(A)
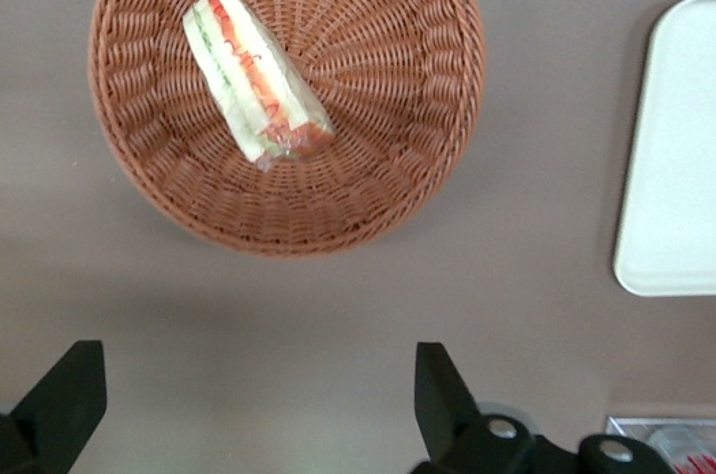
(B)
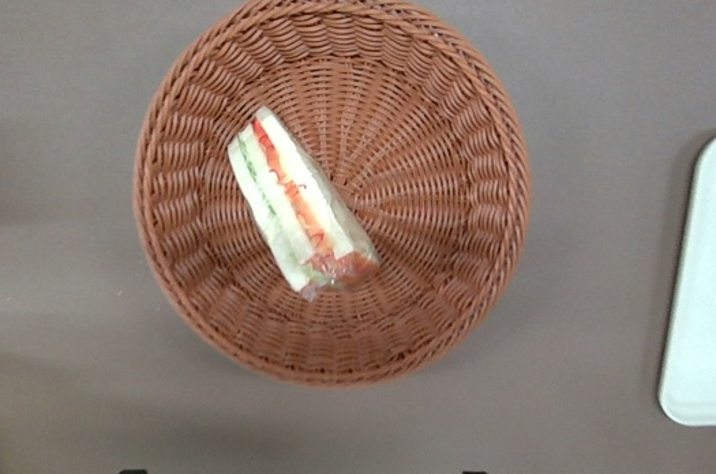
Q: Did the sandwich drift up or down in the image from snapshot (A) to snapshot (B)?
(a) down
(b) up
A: (a)
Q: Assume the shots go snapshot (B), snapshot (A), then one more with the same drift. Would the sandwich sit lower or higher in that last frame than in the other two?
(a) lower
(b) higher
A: (b)
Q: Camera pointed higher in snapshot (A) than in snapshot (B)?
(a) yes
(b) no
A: (b)
